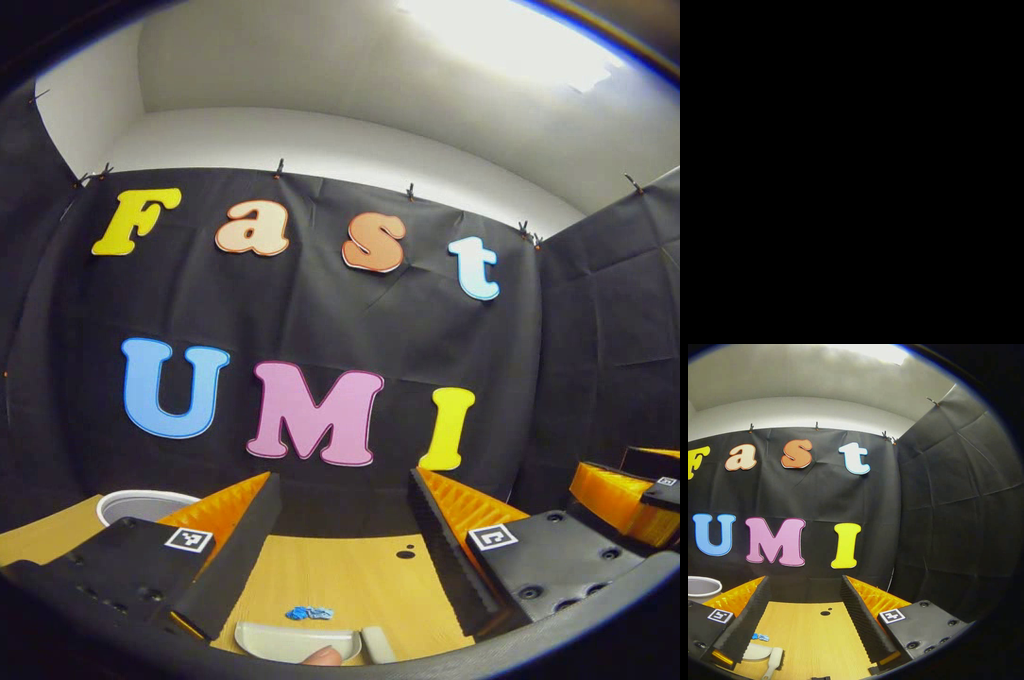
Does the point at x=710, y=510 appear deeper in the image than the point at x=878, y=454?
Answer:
Nope
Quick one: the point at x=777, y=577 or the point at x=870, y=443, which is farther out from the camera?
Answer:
point at x=870, y=443
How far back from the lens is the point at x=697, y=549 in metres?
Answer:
0.504
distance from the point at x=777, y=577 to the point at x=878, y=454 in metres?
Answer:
1.206
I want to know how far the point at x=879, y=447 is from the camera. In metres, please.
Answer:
1.149
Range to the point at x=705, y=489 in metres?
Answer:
0.600
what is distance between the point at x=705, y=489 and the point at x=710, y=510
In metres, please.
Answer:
0.201
